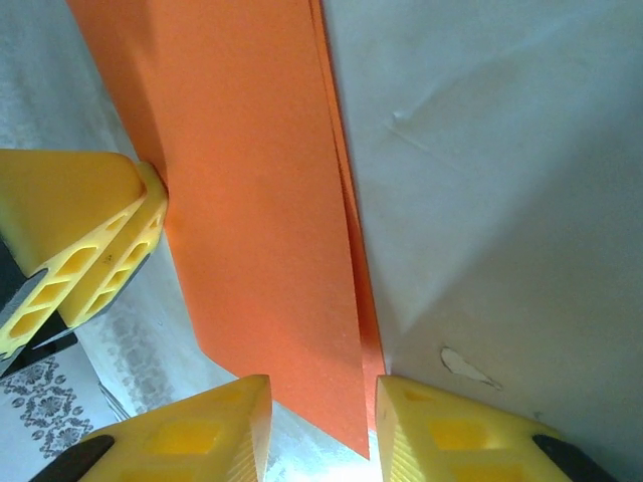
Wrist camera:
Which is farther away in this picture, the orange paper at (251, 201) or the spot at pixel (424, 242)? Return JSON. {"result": "orange paper at (251, 201)"}
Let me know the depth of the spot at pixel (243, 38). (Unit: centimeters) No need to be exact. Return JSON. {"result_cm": 8}
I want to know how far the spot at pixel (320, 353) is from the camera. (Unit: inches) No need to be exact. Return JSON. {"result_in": 4}
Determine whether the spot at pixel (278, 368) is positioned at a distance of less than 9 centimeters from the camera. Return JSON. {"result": false}
